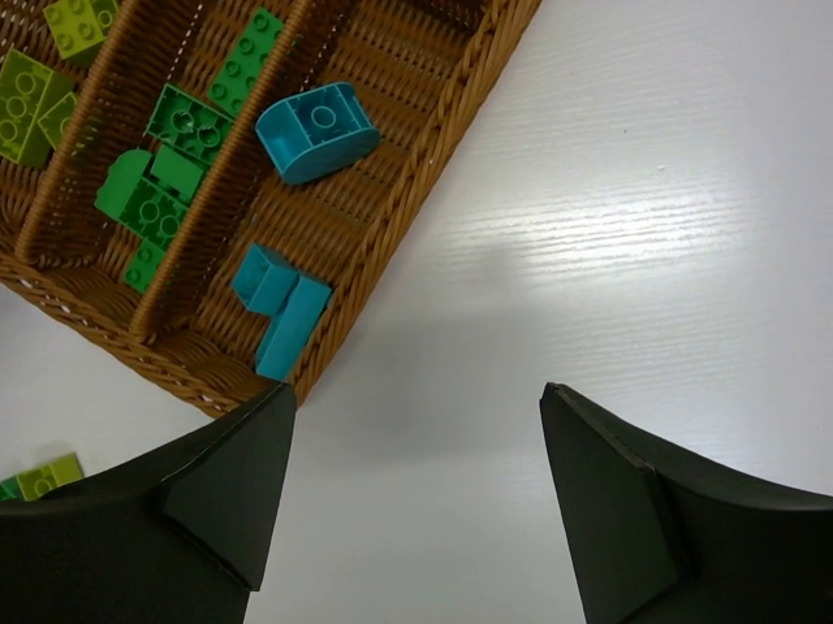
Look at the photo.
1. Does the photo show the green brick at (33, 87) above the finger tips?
Yes
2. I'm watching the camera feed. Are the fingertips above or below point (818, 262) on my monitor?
Below
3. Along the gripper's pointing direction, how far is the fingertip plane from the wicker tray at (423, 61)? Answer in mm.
Around 237 mm
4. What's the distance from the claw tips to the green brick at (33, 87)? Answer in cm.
Around 33.3 cm
